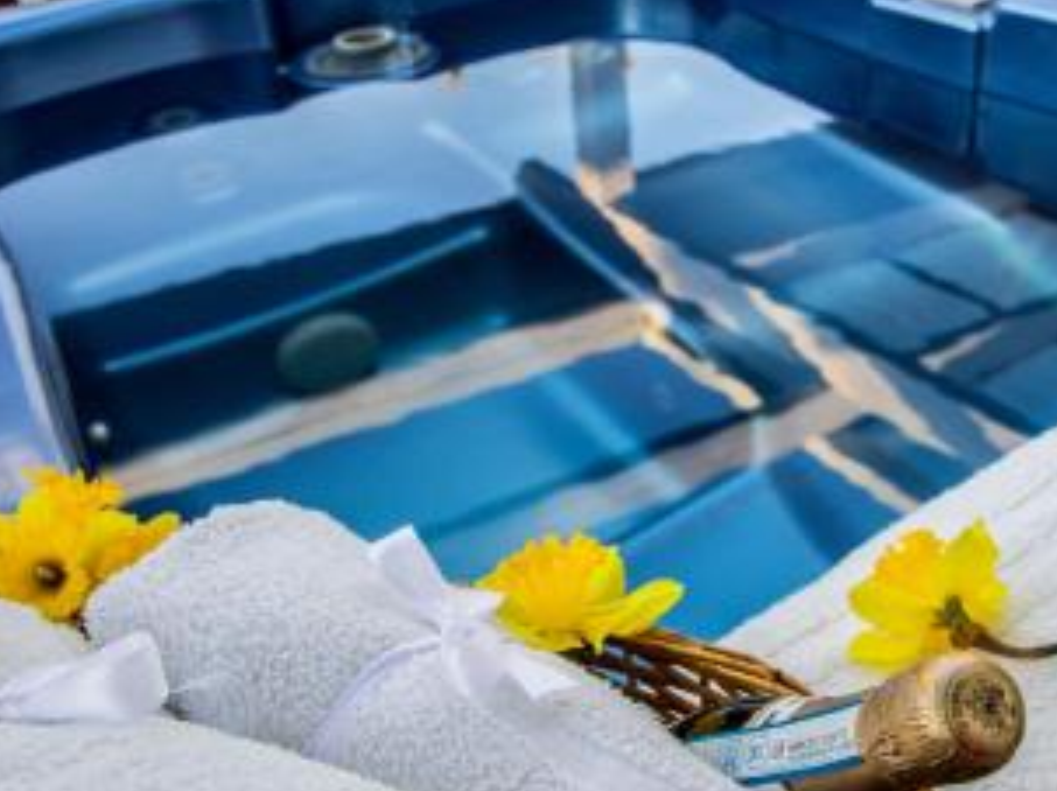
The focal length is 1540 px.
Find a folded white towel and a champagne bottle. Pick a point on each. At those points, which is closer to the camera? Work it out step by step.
Folded white towel: pixel (460, 757), depth ≈ 54.5 cm
Champagne bottle: pixel (866, 740), depth ≈ 48.8 cm
Comparison: 48.8 < 54.5
Answer: champagne bottle
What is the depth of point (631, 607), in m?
0.663
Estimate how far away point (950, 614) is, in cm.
68.8
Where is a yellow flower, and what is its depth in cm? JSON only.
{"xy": [575, 593], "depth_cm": 65.6}
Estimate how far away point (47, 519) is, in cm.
70.3
